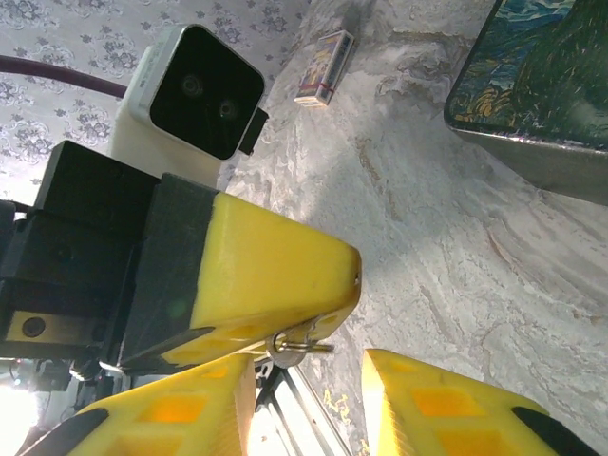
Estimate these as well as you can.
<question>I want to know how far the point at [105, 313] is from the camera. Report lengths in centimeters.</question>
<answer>around 12.4 cm</answer>
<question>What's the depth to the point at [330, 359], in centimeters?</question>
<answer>around 31.9 cm</answer>
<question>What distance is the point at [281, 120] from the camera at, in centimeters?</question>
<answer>around 55.8 cm</answer>
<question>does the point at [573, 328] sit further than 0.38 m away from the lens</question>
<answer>no</answer>
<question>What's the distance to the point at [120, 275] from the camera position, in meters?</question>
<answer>around 0.123 m</answer>
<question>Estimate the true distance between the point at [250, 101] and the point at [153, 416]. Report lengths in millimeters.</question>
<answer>around 130 mm</answer>
